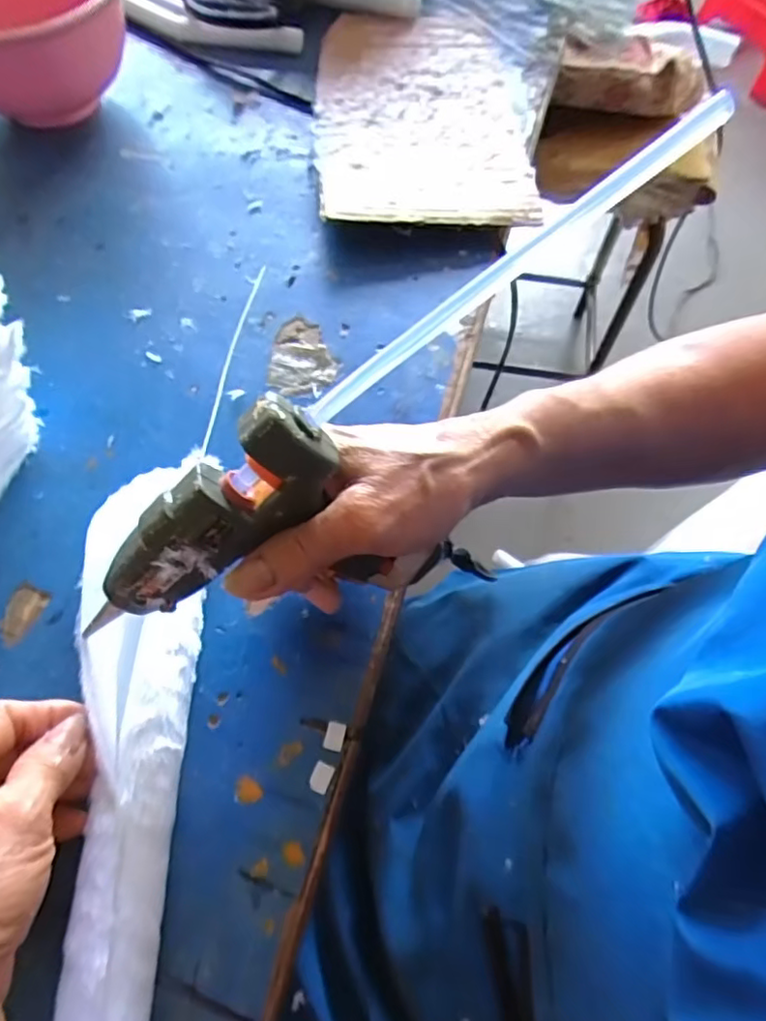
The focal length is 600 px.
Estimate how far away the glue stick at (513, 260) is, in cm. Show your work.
Edge pixels: (311, 419), (734, 98)
True size ≈ 16.7 cm
Apparent size = √((734 − 311)² + (419 − 98)²) = 531 px
Distance = focal length × true size / apparent size = 600 × 16.7 / 531 = 18.9 cm
